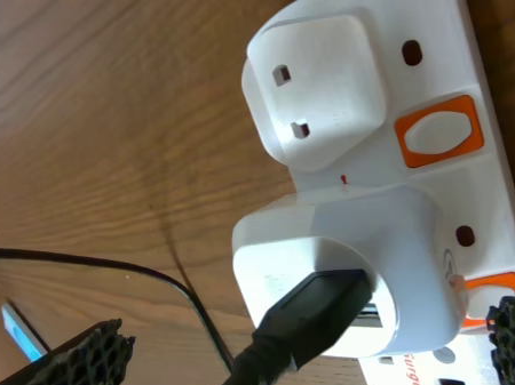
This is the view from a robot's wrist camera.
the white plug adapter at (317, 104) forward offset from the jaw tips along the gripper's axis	4.6 cm
